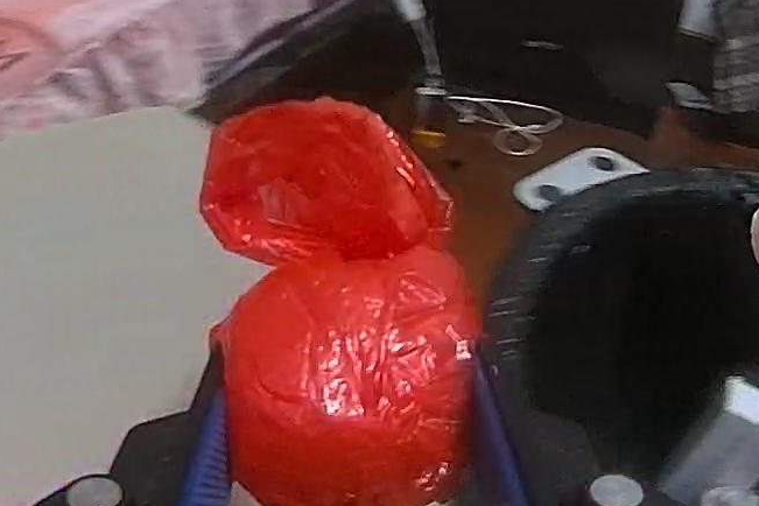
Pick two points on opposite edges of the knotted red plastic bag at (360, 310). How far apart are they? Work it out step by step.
True size ≈ 4.3 cm
Edges: (214, 326), (471, 298)
Size in pixels = √((471 − 214)² + (326 − 298)²) = 259 px
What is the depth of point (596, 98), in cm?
151.6
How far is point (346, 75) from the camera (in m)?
1.361
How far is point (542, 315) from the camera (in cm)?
30.0
